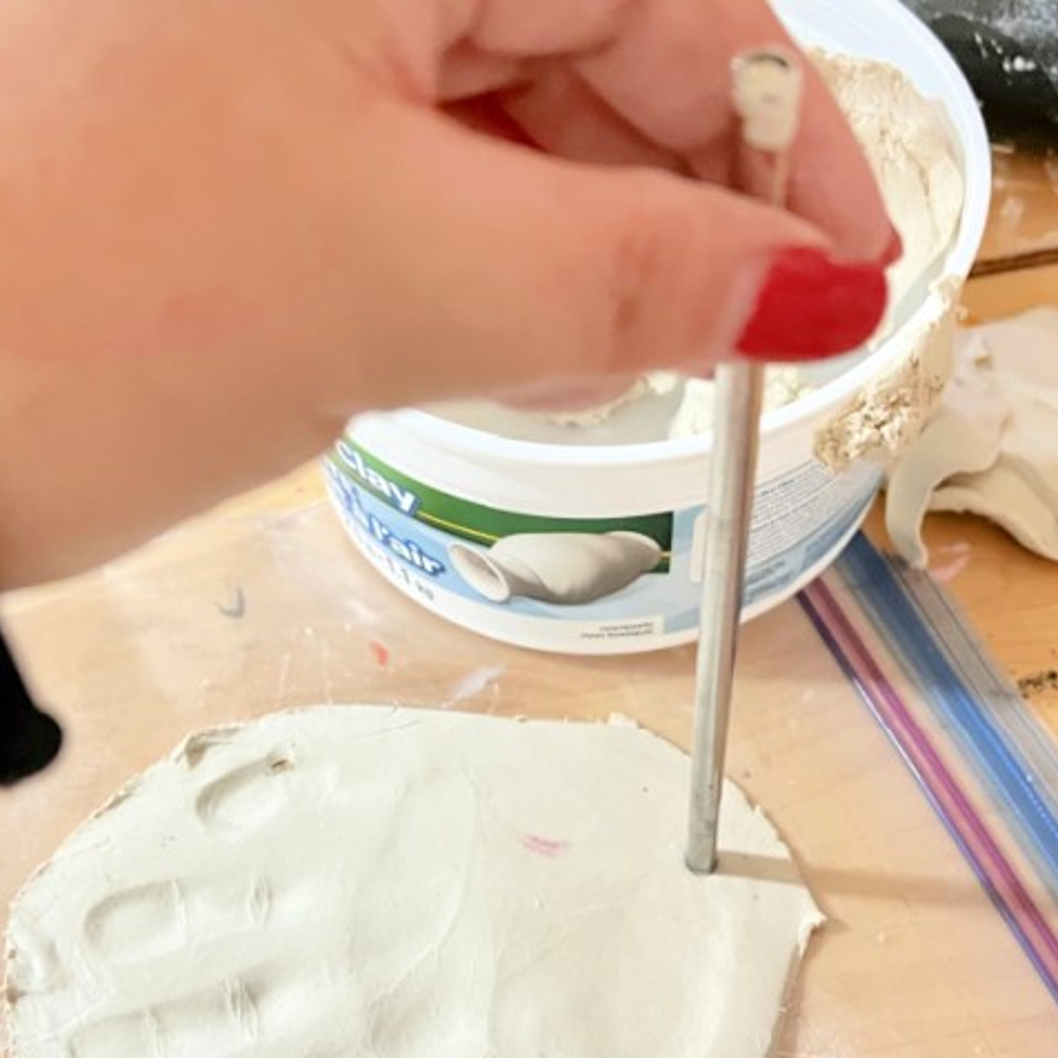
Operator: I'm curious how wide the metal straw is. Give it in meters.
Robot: Maybe 0.005m.
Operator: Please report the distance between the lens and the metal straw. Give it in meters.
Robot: Approximately 0.338m.
